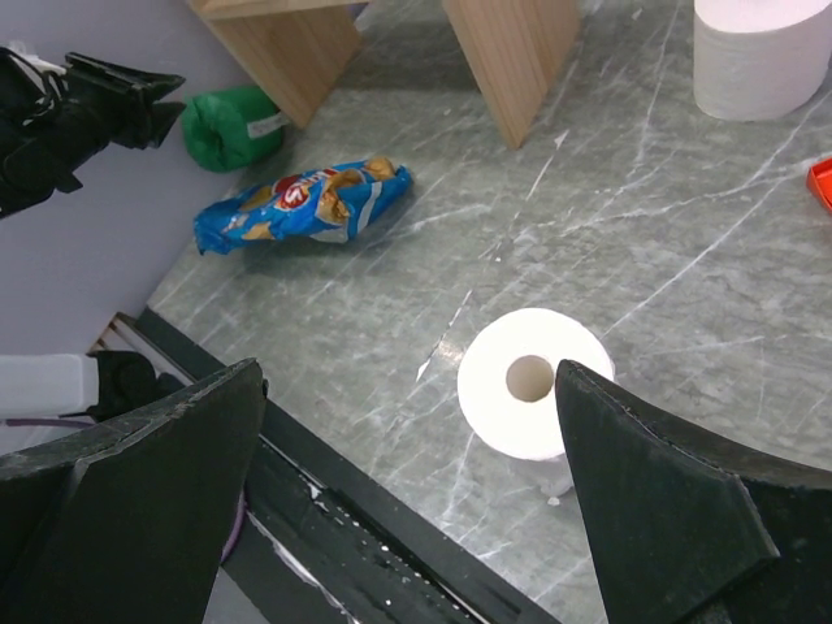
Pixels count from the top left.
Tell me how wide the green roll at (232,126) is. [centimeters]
My estimate is 15.0 centimeters.
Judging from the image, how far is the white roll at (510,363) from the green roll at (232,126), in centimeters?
About 57.7 centimeters.
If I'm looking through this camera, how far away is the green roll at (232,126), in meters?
About 0.727 meters from the camera.
